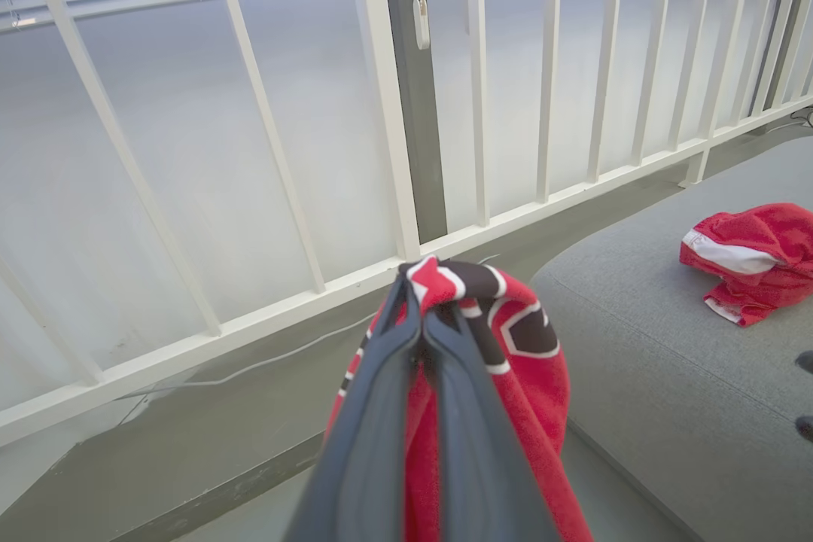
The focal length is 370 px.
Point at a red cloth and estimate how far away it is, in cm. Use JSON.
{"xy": [773, 247], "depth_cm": 38.9}
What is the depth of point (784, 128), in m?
1.567
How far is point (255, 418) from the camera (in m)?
0.729
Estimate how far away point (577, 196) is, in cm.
100.9
